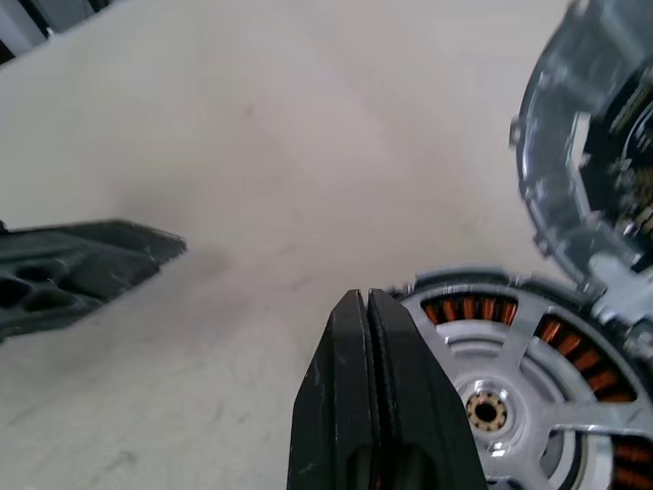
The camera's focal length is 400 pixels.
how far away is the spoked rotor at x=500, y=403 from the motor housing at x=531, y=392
Around 0.9 cm

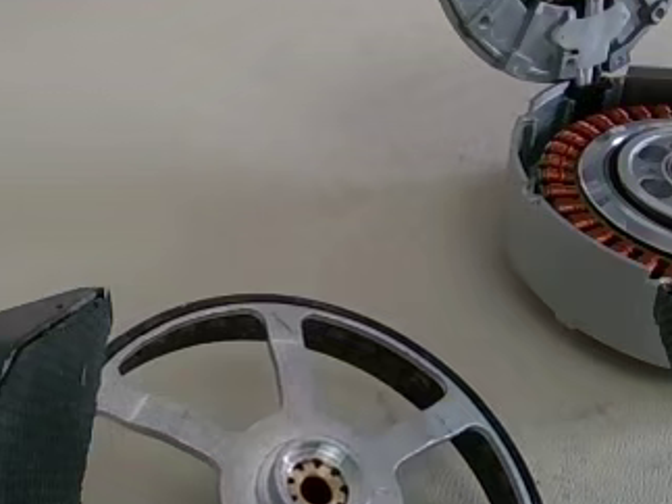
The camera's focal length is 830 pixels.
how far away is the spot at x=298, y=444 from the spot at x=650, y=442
Around 8.0 cm

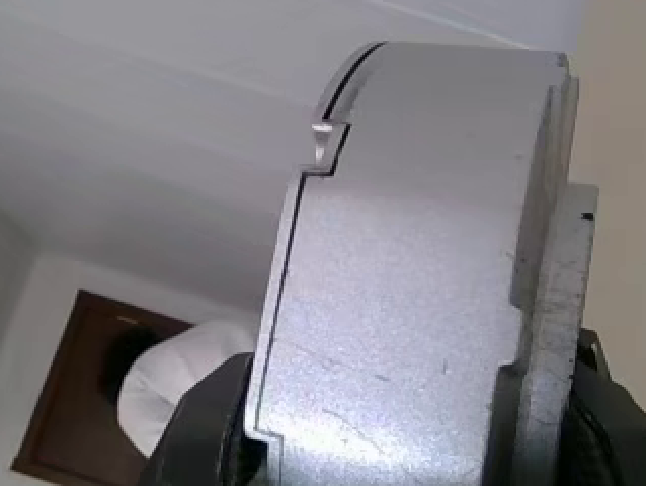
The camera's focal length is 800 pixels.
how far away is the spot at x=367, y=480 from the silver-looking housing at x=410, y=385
Around 1.0 cm

